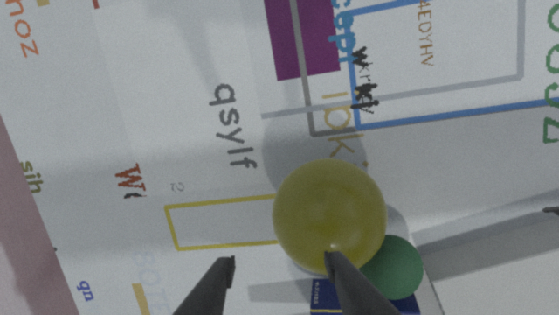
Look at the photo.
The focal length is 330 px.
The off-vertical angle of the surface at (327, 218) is 67 degrees.
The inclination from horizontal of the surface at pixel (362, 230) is 36 degrees.
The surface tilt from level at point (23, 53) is 0 degrees.
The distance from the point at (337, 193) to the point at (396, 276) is 7.0 centimetres.
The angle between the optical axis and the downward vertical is 19 degrees.
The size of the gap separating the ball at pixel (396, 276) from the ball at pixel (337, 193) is 0.6 centimetres.
